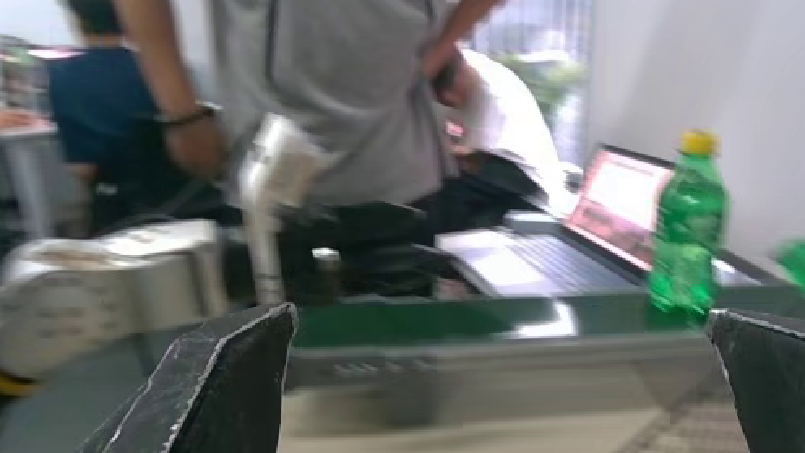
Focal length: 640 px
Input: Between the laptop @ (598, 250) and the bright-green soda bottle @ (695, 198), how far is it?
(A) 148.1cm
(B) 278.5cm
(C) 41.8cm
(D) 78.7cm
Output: D
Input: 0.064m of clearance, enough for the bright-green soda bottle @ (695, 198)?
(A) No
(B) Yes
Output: B
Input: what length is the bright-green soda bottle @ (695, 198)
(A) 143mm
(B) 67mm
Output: A
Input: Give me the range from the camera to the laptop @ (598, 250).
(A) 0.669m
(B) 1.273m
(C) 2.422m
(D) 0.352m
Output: B
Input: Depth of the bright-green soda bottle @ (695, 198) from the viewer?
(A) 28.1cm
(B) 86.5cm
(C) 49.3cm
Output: C
